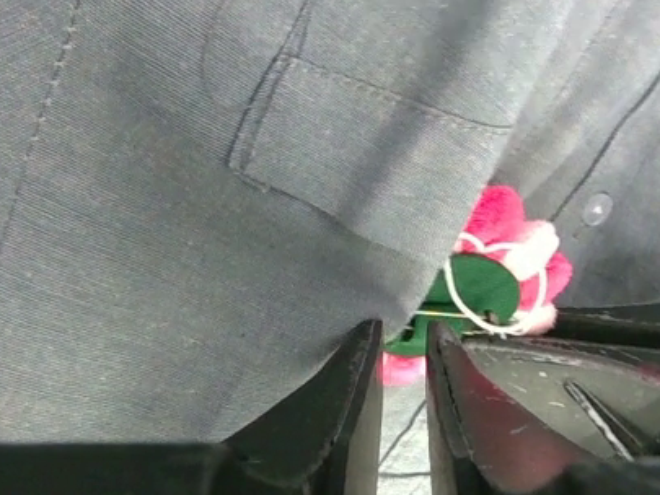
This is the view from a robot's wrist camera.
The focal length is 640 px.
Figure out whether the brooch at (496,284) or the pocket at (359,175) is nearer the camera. The pocket
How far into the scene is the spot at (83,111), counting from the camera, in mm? 108 mm
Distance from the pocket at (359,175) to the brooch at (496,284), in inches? 2.0 in
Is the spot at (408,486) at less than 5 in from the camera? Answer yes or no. No
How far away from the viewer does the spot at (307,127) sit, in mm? 126 mm
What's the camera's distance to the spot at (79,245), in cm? 11.5 cm
